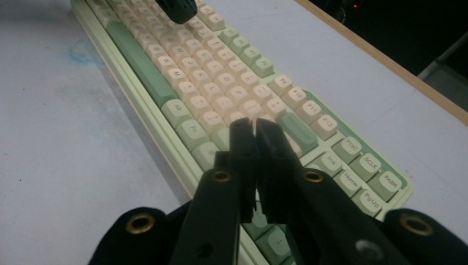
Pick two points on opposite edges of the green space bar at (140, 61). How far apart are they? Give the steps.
Actual span ≈ 1.5 cm
Opposite edges: (132, 67), (147, 57)
Span in pixels = √((147 − 132)² + (67 − 57)²) = 18 px
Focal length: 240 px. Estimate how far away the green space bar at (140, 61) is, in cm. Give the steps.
Depth = focal length × actual span ÷ span in pixels = 240 × 1.5 ÷ 18 = 20.0 cm
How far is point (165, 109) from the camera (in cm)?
18.8
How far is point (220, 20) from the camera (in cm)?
27.0
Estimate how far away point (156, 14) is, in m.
0.263
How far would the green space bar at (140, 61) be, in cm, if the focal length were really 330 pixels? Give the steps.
Depth = focal length × actual span ÷ span in pixels = 330 × 1.5 ÷ 18 = 27.5 cm
